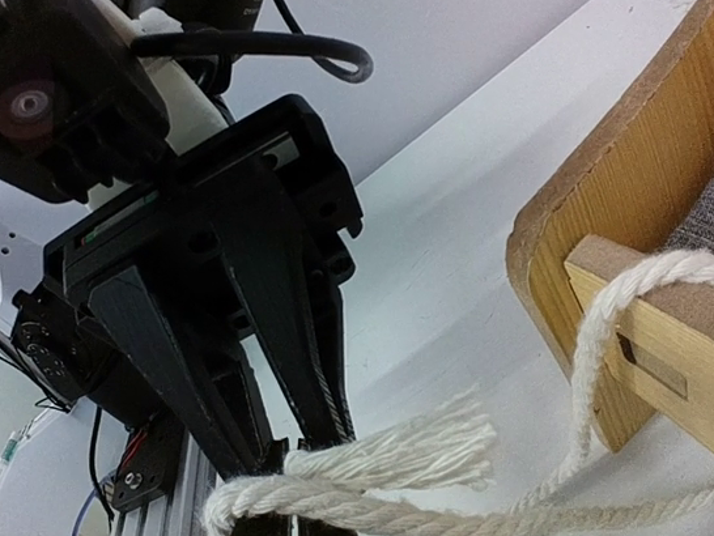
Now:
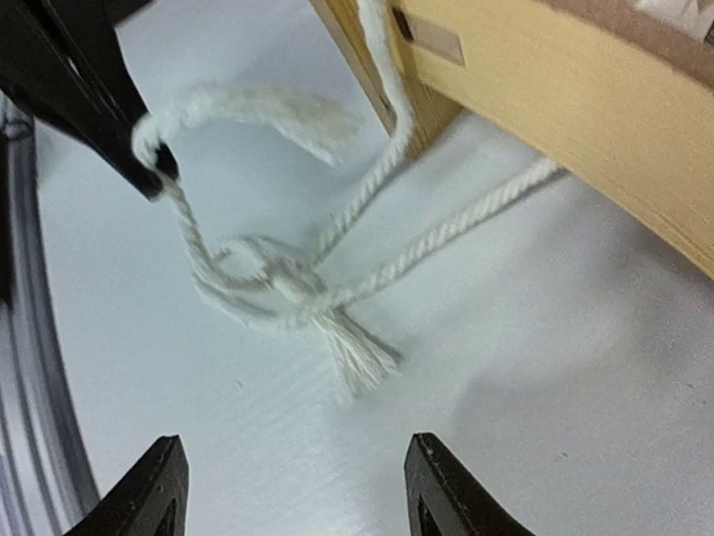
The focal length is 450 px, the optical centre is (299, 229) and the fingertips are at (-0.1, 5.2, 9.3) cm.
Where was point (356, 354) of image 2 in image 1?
out of view
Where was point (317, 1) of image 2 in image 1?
[538, 322]
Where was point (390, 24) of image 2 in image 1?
[612, 349]
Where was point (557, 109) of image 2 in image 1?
out of view
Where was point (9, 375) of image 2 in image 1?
out of view
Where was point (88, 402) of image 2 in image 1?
out of view
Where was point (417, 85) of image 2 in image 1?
[631, 393]
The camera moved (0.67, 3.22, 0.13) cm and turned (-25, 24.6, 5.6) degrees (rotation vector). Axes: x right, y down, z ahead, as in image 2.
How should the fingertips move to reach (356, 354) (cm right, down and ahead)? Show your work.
Same point in image 1: out of view, so can't triangulate
Estimated depth ≈ 15.8 cm
Right of the camera = (x - centre x) × depth / focal length = (356 - 299) × 15.8 / 450 = 2.0 cm
Down from the camera = (y - centre y) × depth / focal length = (354 - 229) × 15.8 / 450 = 4.4 cm
From the fingertips = (right, down, depth) - fingertips = (2.0, 4.4, 15.8) - (-0.1, 5.2, 9.3) = (2.1, -0.8, 6.5) cm
Between the fingers? no
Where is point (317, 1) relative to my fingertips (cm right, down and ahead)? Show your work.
Same point in image 1: (538, 322)
Lens distortion: too large to triangulate
Estimated depth ≈ 10.8 cm
Right of the camera ≈ 0.5 cm
Down from the camera ≈ -6.0 cm
From the fingertips = (right, down, depth) - fingertips = (0.5, -6.0, 10.8) - (-0.1, 5.2, 9.3) = (0.6, -11.2, 1.5) cm
Between the fingers? no
